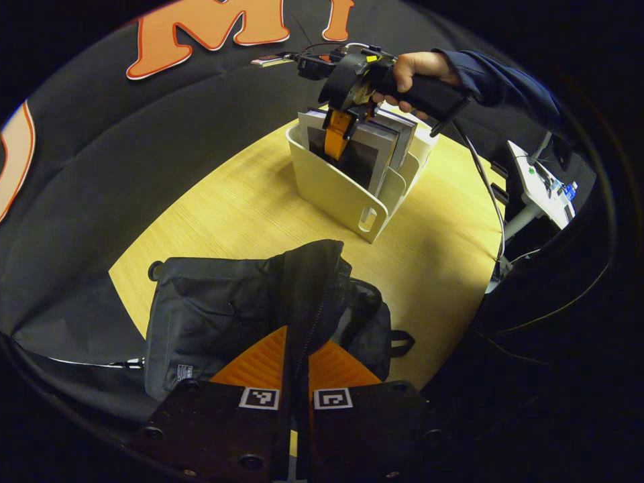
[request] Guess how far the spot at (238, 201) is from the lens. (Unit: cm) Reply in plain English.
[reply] About 49.5 centimeters.
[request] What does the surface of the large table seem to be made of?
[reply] Light wood or wood-look laminate
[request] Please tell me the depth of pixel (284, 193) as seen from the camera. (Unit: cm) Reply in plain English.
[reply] Depth: 50.8 centimeters.
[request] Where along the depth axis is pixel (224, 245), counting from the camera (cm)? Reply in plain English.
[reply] I'd say 44.1 centimeters.
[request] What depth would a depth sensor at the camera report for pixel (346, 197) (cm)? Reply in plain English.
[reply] 38.5 centimeters.
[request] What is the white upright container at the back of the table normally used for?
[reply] Holding files, books or magazines
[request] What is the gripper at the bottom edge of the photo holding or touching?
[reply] Its orange fingers are gripping part of the black bag.
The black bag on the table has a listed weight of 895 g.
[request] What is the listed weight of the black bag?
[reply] The black bag's listed weight is 895 g.
